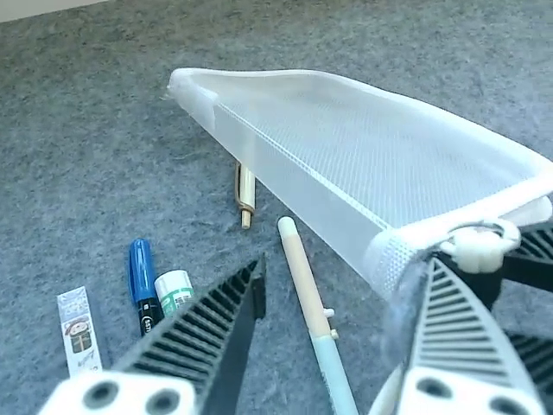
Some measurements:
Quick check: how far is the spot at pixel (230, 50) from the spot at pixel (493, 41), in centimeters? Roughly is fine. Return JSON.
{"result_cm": 26}
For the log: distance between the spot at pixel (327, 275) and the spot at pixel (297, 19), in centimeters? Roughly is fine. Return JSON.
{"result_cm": 28}
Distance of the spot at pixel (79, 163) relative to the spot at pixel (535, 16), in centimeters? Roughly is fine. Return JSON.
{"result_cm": 47}
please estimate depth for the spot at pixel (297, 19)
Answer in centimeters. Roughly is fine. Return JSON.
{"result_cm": 40}
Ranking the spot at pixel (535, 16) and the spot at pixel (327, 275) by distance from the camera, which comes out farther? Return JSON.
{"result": "spot at pixel (535, 16)"}
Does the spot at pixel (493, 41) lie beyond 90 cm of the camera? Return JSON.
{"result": false}
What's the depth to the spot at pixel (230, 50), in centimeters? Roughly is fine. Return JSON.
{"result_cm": 37}
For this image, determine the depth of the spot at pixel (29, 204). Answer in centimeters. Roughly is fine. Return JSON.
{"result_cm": 27}
